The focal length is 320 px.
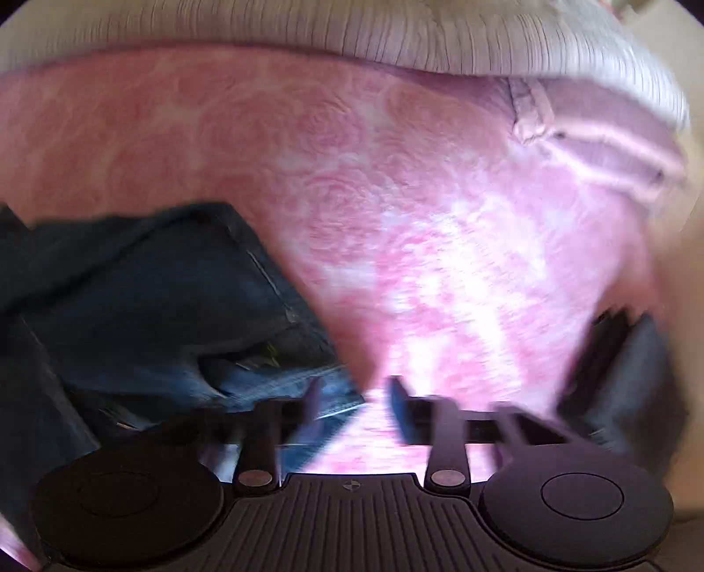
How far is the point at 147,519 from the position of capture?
0.133 feet

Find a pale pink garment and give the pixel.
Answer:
[593,145]

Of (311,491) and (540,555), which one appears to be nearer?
(540,555)

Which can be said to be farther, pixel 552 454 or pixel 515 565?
pixel 552 454

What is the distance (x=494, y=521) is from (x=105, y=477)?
7.5 centimetres

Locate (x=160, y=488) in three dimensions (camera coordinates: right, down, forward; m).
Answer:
(-0.036, 0.036, 0.050)

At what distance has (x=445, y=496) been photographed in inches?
2.09

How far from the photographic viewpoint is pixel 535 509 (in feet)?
0.144

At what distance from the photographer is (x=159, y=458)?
0.059 m

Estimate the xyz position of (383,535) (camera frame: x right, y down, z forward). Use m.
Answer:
(0.006, 0.037, 0.044)

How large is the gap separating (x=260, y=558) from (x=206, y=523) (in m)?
0.012

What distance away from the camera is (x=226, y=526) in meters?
0.044

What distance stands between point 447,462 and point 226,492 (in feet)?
0.151

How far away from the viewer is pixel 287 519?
0.155ft

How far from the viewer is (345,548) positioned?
0.041m

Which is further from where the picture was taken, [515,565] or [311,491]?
[311,491]

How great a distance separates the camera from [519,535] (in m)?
0.039
